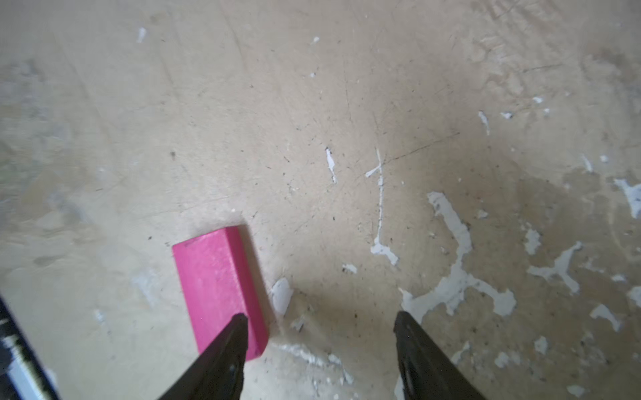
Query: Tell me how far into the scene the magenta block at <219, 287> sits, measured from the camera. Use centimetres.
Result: 10.8 cm
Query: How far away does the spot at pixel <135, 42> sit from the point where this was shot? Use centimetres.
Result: 13.3 cm
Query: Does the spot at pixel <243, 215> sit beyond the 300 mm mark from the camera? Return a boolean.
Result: False
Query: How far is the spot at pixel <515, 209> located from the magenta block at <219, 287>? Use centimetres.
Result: 15.9 cm
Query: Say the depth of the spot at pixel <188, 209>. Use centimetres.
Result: 12.6 cm
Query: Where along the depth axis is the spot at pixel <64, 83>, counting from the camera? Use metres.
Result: 0.132 m
